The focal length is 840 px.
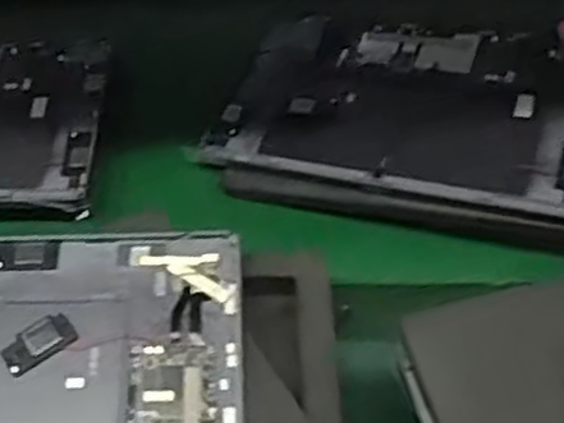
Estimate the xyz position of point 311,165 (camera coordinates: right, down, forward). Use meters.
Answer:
(0.019, -0.031, 0.573)

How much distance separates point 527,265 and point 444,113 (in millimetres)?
130

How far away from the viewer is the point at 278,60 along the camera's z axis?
25.39 inches

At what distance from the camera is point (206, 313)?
1.480 ft

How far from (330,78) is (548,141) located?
155 millimetres

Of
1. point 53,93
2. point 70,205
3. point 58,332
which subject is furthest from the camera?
point 53,93

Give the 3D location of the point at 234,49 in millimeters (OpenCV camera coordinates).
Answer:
(-37, -127, 657)

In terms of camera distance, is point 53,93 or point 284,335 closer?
point 284,335

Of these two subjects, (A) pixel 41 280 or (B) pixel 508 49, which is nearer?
(A) pixel 41 280

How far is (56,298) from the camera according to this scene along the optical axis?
45.4 cm

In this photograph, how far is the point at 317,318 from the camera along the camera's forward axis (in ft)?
1.57

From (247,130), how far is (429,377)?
256 mm

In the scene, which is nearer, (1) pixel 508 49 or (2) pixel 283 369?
(2) pixel 283 369

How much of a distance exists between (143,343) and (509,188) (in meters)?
0.25

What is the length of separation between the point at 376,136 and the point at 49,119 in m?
0.23

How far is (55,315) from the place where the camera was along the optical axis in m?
0.45

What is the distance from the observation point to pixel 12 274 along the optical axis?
462 millimetres

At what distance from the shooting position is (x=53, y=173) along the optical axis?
22.31 inches

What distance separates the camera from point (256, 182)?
57.4 centimetres

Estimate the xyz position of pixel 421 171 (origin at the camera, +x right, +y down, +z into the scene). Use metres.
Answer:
(0.090, -0.026, 0.565)

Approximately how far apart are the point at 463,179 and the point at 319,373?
0.570ft

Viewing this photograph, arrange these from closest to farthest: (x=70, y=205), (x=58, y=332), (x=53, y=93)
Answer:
(x=58, y=332) < (x=70, y=205) < (x=53, y=93)

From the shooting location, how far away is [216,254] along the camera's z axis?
47.0 centimetres
